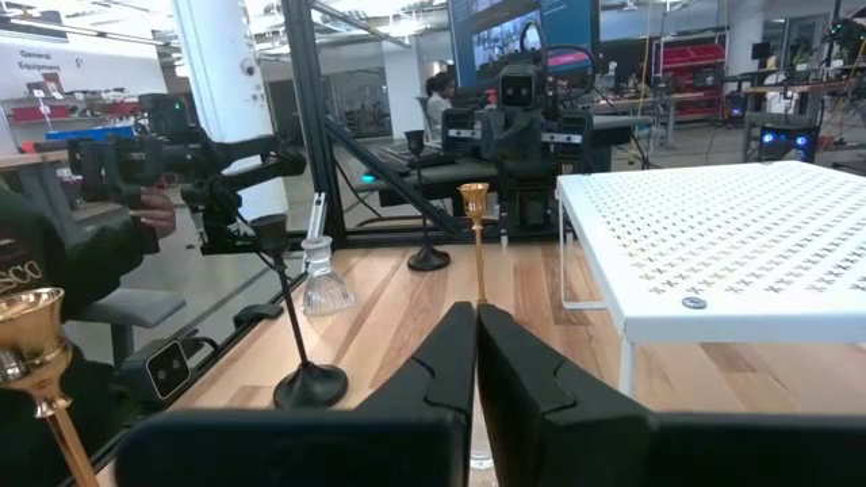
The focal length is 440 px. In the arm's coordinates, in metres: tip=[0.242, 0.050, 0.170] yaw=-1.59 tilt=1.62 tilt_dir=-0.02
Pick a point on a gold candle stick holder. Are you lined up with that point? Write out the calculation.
Gold candle stick holder: pixel (34, 345)
Where the gripper would land if lowered vertically: below the picture
Error right in the picture ≈ -0.168 m
Error up in the picture ≈ 0.052 m
Picture right, in the arm's axes = (cos(yaw), sin(yaw)) = (cos(-1.59), sin(-1.59)) = (-0.019, -1.000)
Picture up, in the arm's axes = (-sin(yaw), cos(yaw)) = (1.000, -0.019)
Move = error right × picture right + error up × picture up = -0.168 × (-0.019, -1.000) + 0.052 × (1.000, -0.019) = (0.055, 0.167) m
Goal = tip + move = (0.242, 0.050) + (0.055, 0.167) = (0.297, 0.217) m
Length of the move = √(0.055² + 0.167²) = 0.176 m
Lined up (within 0.02 m)? 0.176 ≥ 0.02, so no
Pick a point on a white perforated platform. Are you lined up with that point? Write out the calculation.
White perforated platform: pixel (738, 237)
Where the gripper would land if lowered vertically: below the picture
Error right in the picture ≈ 0.164 m
Error up in the picture ≈ 0.148 m
Picture right, in the arm's axes = (cos(yaw), sin(yaw)) = (cos(-1.59), sin(-1.59)) = (-0.019, -1.000)
Picture up, in the arm's axes = (-sin(yaw), cos(yaw)) = (1.000, -0.019)
Move = error right × picture right + error up × picture up = 0.164 × (-0.019, -1.000) + 0.148 × (1.000, -0.019) = (0.145, -0.167) m
Goal = tip + move = (0.242, 0.050) + (0.145, -0.167) = (0.387, -0.117) m
Length of the move = √(0.145² + (-0.167)²) = 0.221 m
Lined up (within 0.02 m)? 0.221 ≥ 0.02, so no
